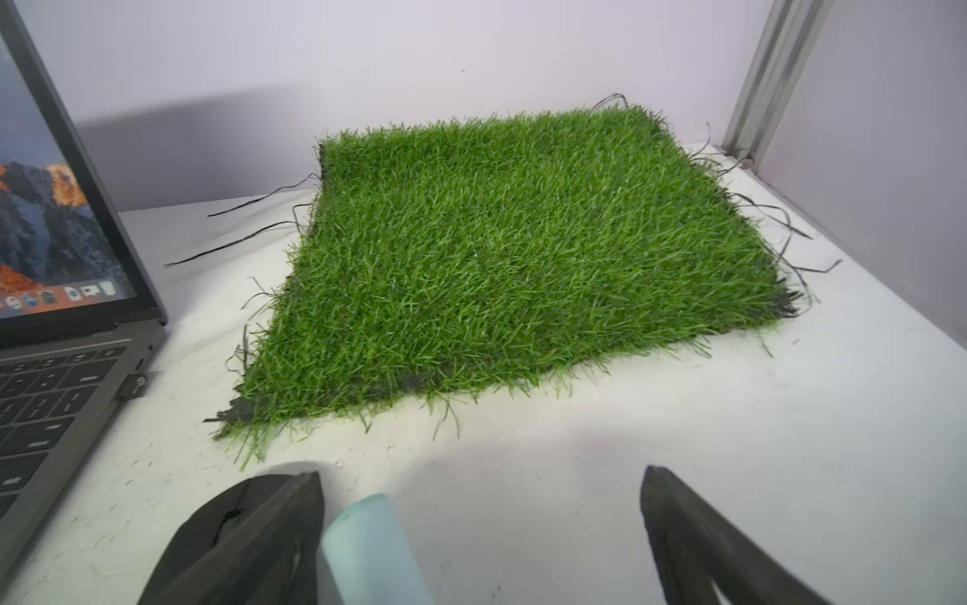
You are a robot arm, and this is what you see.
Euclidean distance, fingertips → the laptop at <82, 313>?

30.3 cm.

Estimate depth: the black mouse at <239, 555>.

6.6 cm.

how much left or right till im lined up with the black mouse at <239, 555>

4.7 cm left.

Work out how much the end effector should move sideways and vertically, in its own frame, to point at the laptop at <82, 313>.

27.0 cm left; 2.5 cm down.

